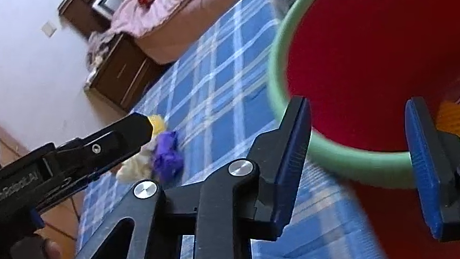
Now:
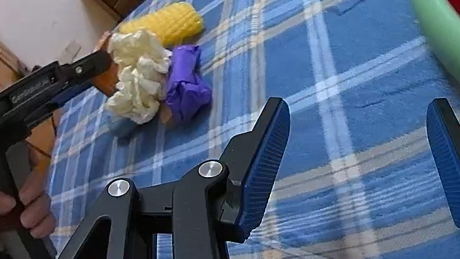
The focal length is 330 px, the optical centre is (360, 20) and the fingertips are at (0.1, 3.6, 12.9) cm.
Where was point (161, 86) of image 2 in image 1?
[150, 159]
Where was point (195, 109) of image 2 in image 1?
[173, 172]
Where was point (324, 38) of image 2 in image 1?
[242, 117]
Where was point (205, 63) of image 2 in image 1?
[180, 141]
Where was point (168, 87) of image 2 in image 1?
[154, 159]
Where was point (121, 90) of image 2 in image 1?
[125, 164]
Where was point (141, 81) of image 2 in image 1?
[137, 156]
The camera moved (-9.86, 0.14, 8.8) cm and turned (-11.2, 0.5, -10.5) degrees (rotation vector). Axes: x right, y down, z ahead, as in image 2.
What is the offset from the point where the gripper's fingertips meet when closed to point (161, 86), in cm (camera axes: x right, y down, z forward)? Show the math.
In image 1: (150, 159)
Lens distortion: too large to triangulate
Estimated depth ≈ 19.9 cm
Right of the camera ≈ -14.1 cm
Down from the camera ≈ 4.7 cm
From the fingertips = (right, down, depth) − fingertips = (-14.1, 4.7, 19.9) − (0.1, 3.6, 12.9) = (-14.2, 1.1, 7.0) cm
Between the fingers? no
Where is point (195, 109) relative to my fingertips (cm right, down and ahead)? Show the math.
In image 1: (173, 172)
Lens distortion: too large to triangulate
Estimated depth ≈ 20.1 cm
Right of the camera ≈ -11.5 cm
Down from the camera ≈ 6.2 cm
From the fingertips = (right, down, depth) − fingertips = (-11.5, 6.2, 20.1) − (0.1, 3.6, 12.9) = (-11.6, 2.6, 7.2) cm
Between the fingers? no
